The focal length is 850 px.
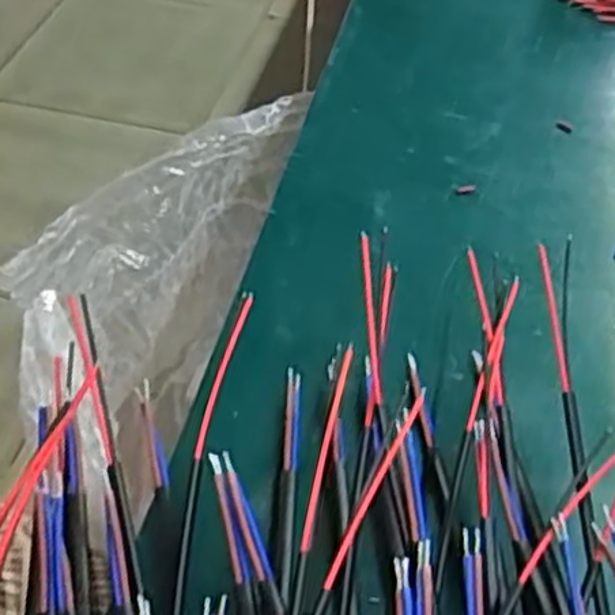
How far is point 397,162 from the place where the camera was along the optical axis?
361 millimetres

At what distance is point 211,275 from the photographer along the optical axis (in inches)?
22.39

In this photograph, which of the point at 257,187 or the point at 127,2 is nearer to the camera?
the point at 257,187

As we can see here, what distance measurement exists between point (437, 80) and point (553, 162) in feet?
0.236

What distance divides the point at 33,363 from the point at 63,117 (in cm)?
101.8

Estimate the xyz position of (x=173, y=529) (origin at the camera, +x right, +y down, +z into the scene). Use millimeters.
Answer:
(-38, 63, 255)

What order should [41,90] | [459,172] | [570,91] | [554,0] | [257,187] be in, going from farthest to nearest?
[41,90], [257,187], [554,0], [570,91], [459,172]

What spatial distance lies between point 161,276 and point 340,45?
0.186 m

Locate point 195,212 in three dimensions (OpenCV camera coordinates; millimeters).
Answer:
(-67, -58, 515)

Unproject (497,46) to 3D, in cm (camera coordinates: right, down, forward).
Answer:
(9.6, -13.1, 41.1)

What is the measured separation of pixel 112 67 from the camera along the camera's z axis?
1.505 m

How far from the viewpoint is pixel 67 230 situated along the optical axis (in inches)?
18.76

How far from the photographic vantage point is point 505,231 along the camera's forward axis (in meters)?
0.336

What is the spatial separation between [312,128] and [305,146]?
0.039 feet

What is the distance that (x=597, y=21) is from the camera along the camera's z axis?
1.407 ft

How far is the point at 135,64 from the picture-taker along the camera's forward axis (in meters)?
1.499

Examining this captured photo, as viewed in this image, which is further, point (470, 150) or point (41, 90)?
point (41, 90)

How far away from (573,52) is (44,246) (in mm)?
301

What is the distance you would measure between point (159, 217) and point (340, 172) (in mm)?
174

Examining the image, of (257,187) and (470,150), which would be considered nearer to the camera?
(470,150)

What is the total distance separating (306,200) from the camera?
0.346 m

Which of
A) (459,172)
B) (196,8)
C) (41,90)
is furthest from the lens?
(196,8)

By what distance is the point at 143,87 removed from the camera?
1.471m
